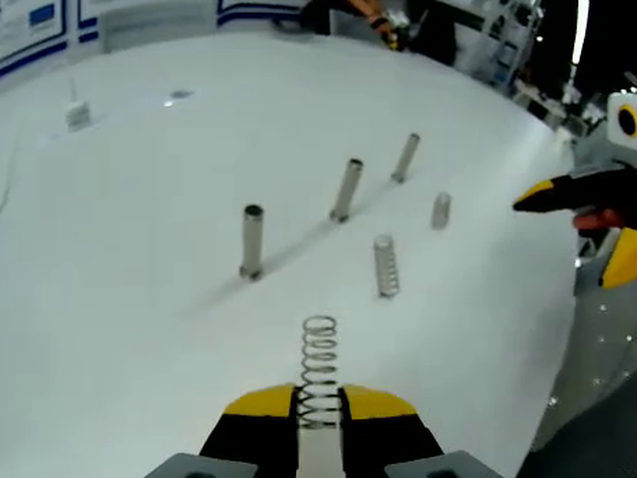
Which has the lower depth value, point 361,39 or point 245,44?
Point 245,44.
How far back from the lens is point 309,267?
About 218 mm.
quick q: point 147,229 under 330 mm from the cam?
Yes.
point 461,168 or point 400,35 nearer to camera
Point 461,168.
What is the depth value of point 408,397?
About 161 mm.
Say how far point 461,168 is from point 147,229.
About 409 mm.
